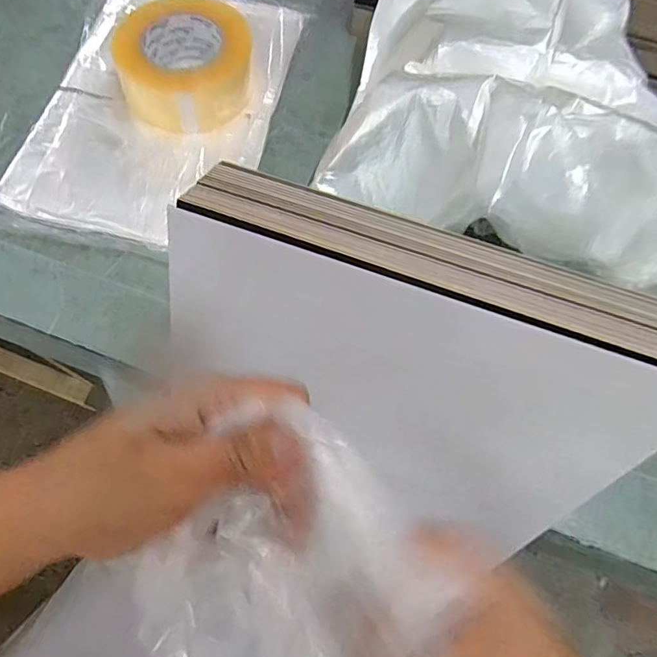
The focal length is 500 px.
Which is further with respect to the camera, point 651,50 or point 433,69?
point 651,50

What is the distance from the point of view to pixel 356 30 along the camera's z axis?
566 millimetres

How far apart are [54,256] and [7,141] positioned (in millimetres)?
166

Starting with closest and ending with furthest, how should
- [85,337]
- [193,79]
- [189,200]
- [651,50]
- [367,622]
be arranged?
1. [367,622]
2. [189,200]
3. [85,337]
4. [193,79]
5. [651,50]

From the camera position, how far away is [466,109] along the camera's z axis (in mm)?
383

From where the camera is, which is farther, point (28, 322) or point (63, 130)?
point (63, 130)

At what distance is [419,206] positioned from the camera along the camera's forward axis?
1.388ft

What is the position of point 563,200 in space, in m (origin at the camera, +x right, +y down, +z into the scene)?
(0.169, -0.094, 0.383)

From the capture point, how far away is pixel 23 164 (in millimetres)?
440

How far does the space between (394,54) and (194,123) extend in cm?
20.1

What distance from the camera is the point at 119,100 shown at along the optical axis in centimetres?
49.6

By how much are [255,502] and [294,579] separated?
0.098 ft

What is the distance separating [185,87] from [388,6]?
218 mm

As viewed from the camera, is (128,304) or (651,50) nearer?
(128,304)

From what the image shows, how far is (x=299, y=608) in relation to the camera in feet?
0.567

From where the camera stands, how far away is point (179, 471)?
0.162 m

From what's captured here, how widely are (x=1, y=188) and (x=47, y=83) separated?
174 millimetres

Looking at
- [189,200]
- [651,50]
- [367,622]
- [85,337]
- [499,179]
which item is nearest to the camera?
[367,622]

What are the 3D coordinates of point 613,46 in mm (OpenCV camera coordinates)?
(220, -221, 413)

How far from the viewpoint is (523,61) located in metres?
0.407

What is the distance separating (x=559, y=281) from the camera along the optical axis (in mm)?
286

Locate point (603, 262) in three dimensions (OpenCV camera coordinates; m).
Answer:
(0.222, -0.055, 0.433)

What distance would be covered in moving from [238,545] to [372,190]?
338mm
